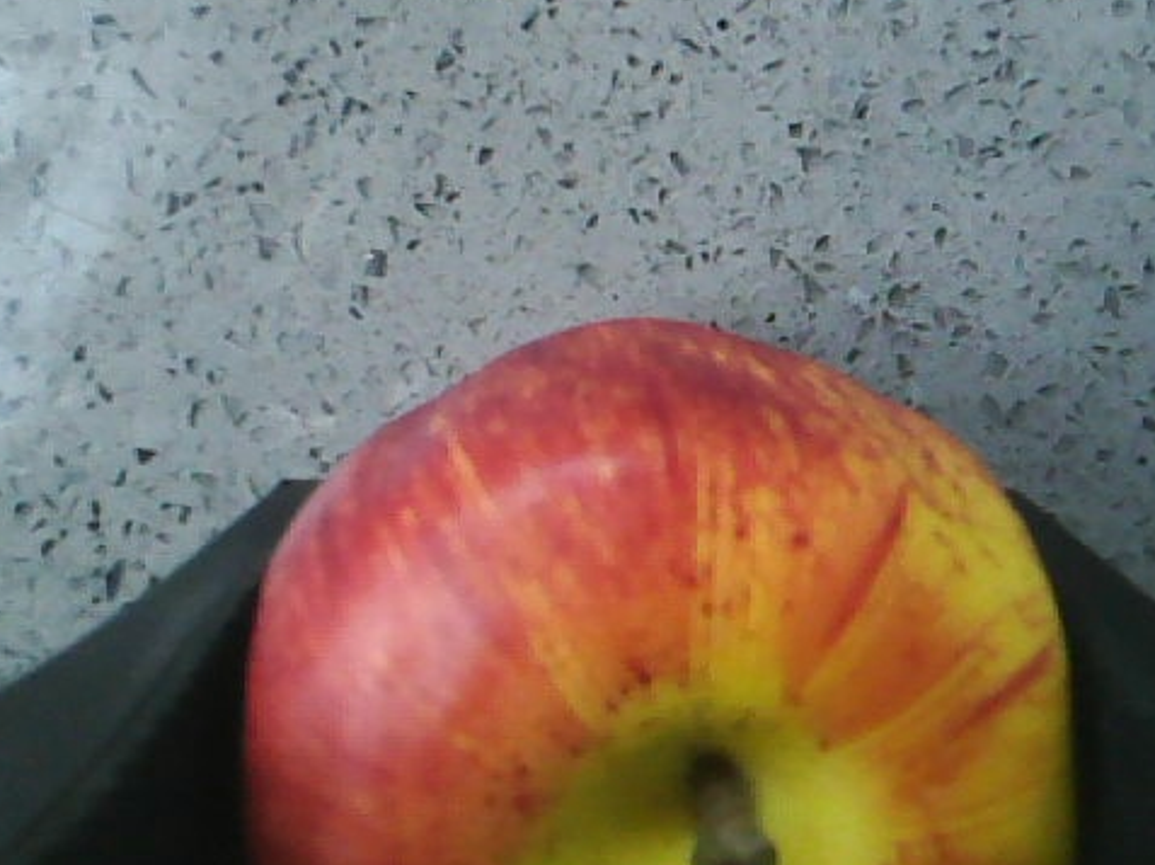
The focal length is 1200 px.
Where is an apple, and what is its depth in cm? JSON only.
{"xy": [662, 614], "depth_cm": 7.6}
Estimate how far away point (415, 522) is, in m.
0.081
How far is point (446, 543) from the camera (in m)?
0.078
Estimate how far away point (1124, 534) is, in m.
0.166
